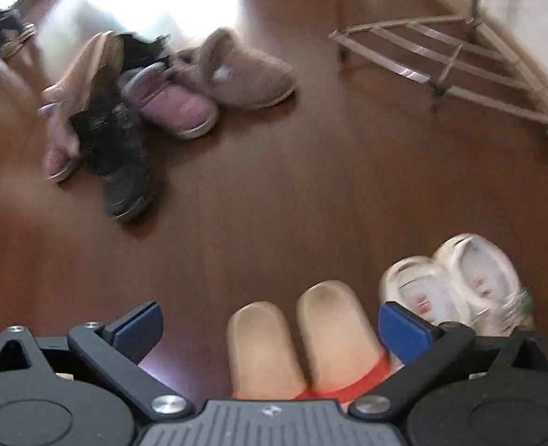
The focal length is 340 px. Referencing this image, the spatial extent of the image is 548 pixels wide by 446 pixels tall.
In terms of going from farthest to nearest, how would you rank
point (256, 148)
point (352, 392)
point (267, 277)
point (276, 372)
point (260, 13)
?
point (260, 13) > point (256, 148) > point (267, 277) > point (276, 372) > point (352, 392)

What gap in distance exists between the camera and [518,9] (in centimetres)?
48.7

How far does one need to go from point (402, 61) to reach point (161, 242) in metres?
0.602

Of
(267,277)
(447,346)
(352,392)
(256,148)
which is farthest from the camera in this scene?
(256,148)

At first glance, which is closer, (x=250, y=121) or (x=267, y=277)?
(x=267, y=277)

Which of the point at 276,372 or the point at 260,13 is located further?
the point at 260,13

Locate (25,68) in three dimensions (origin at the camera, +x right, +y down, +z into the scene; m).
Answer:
(-1.122, -0.699, 1.176)

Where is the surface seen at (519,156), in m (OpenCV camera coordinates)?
(0.428, -0.115, 0.494)

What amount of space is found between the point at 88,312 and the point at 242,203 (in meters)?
0.327

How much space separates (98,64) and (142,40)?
0.169 meters

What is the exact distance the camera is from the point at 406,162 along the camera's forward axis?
21.10 inches

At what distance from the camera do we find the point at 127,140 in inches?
23.50

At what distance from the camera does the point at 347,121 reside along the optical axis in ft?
1.978

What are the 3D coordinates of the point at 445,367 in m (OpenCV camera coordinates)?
(0.038, 0.032, 0.067)

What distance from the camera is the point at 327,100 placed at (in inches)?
25.11

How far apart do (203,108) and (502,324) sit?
600mm

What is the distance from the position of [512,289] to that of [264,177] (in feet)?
1.348

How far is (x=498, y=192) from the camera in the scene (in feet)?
1.557

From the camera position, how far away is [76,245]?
602mm

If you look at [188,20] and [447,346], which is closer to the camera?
[447,346]

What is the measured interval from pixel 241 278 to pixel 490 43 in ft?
2.418

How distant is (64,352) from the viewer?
7.4cm

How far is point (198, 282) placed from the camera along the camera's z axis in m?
0.513
